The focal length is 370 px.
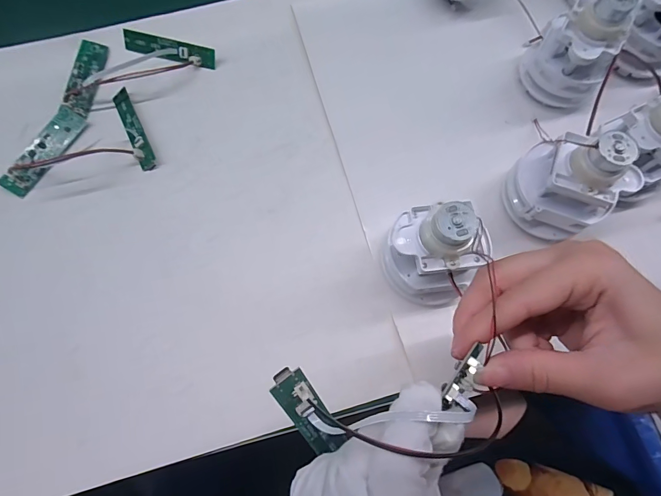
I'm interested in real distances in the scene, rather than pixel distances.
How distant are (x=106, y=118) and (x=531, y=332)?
14.54 inches

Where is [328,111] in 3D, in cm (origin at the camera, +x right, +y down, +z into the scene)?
(-0.2, -12.1, 32.9)

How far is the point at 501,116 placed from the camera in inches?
13.06

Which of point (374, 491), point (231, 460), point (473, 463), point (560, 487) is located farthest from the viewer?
point (231, 460)

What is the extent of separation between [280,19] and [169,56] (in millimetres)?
110

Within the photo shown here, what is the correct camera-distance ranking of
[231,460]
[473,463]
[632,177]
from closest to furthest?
[632,177] → [473,463] → [231,460]

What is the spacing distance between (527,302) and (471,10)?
331 millimetres

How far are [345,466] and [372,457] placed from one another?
0.012m

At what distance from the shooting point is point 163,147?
317mm

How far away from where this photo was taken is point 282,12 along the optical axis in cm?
35.5

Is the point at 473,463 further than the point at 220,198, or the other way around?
the point at 473,463

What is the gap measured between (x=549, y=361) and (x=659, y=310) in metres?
0.046

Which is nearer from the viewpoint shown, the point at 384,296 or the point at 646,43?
the point at 384,296

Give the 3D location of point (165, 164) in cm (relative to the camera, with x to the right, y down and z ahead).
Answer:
(-13.9, -7.1, 31.5)

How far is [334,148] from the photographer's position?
0.318 m

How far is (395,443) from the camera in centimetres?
14.7

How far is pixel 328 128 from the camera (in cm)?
32.4

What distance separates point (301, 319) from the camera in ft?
0.935

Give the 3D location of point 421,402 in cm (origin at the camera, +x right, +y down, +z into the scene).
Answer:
(3.9, 6.6, 15.9)

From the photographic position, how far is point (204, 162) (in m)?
0.316

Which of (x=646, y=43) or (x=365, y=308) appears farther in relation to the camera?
(x=646, y=43)

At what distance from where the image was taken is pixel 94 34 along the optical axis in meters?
0.352

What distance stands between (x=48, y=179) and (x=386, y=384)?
323 millimetres
